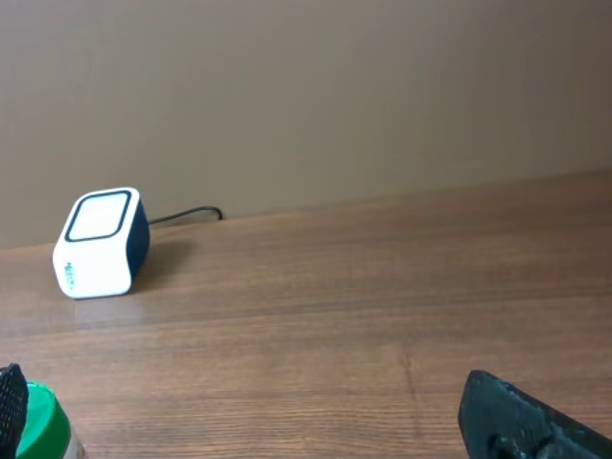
In the wrist view, the vertical jog that puts the tool tip in line with the jar at pixel (x=50, y=455) is 13 centimeters down.
Relative to the end effector, the jar at pixel (x=50, y=455) falls on the left.
The approach-axis offset between the TCP and the jar at pixel (x=50, y=455) is 9 centimeters.
